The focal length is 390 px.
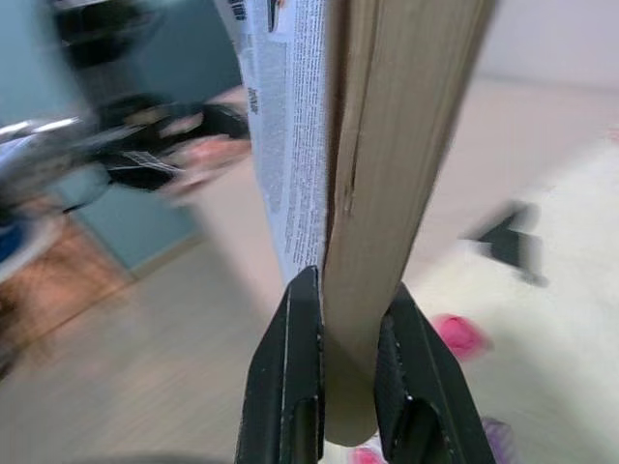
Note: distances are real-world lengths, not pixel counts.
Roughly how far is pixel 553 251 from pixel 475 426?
62.7 cm

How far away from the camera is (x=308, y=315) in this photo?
0.075 metres

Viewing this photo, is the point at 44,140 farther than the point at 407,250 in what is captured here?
Yes

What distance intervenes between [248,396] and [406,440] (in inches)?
1.16

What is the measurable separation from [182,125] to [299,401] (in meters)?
0.247

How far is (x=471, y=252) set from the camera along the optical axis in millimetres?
664

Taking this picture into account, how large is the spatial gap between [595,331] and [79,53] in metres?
0.589

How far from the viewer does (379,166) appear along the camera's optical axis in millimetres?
63

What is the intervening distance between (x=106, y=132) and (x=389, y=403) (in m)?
0.266

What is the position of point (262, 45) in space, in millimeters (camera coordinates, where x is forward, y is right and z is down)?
(180, -21, -82)

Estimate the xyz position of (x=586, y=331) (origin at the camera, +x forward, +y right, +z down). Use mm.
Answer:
(476, 339, 131)

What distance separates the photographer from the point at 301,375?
0.215 ft

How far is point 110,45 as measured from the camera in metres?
0.254

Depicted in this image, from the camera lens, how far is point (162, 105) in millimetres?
270

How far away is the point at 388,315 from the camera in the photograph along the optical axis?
7.5cm

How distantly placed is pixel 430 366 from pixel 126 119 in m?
0.262

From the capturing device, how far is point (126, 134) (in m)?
0.265

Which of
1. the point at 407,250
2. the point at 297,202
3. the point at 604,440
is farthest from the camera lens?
the point at 604,440

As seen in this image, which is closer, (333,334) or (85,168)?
(333,334)

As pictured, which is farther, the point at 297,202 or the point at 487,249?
the point at 487,249

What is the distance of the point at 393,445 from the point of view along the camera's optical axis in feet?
0.232

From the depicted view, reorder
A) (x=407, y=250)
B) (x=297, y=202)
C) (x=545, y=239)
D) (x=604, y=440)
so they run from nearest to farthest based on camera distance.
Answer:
(x=407, y=250)
(x=297, y=202)
(x=604, y=440)
(x=545, y=239)

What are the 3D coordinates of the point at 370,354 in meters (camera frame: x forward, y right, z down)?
(0.078, 0.012, 0.026)
